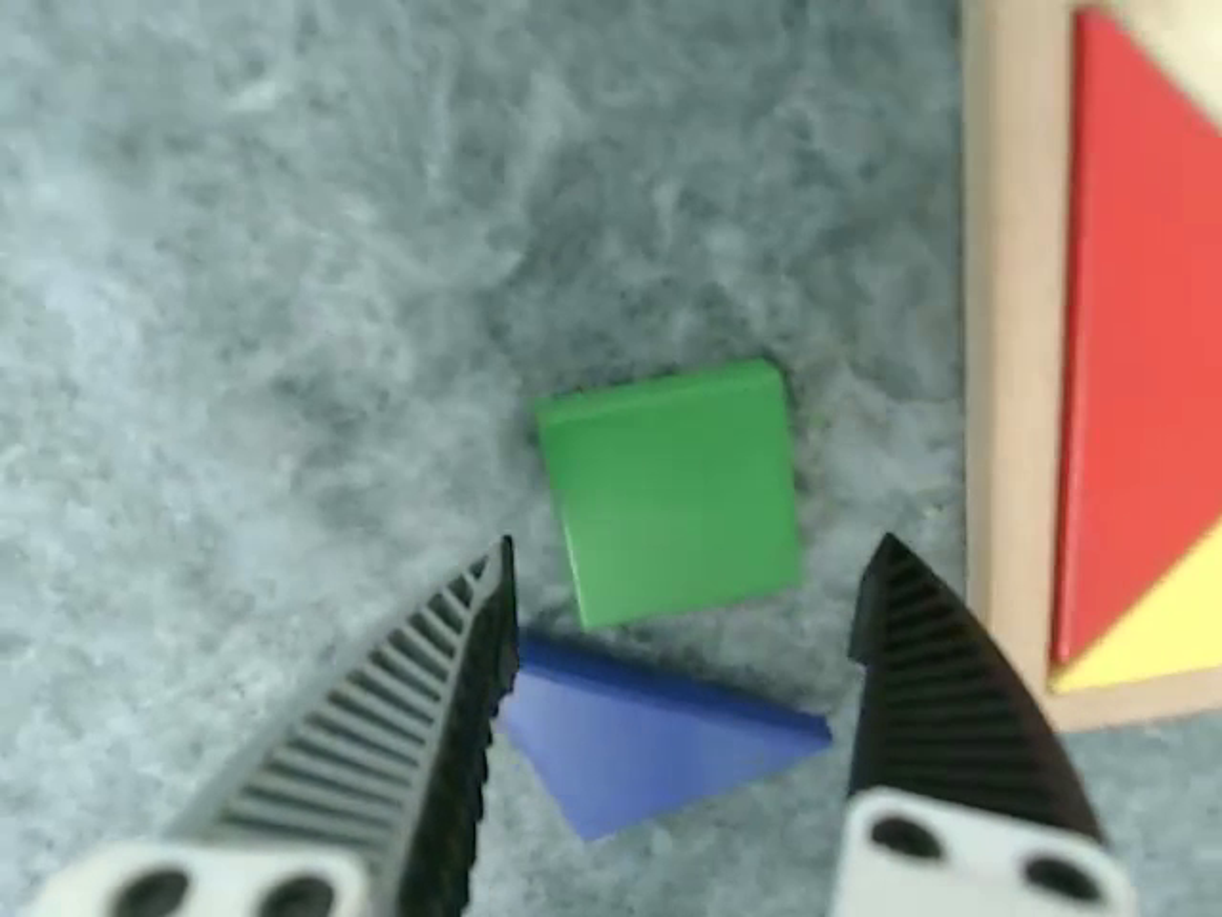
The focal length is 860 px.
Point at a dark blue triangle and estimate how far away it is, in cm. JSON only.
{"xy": [631, 744], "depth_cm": 14.4}
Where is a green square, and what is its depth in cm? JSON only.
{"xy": [669, 469], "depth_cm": 12.5}
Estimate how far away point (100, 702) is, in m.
0.150
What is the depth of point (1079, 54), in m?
0.108
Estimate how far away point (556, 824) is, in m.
0.164
